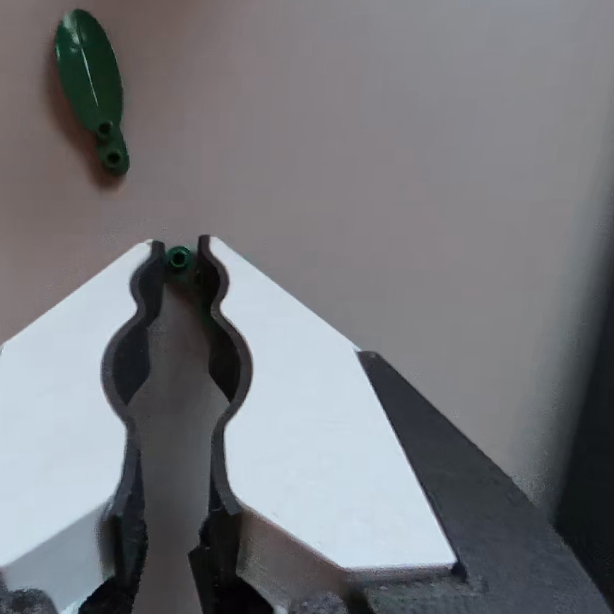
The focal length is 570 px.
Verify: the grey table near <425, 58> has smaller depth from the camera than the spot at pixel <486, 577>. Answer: No.
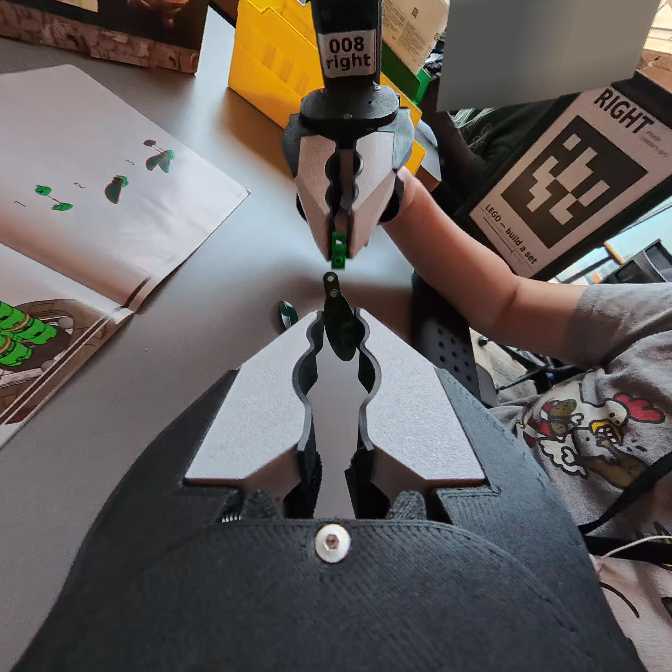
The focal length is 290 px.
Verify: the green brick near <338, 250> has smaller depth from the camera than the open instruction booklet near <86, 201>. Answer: Yes.
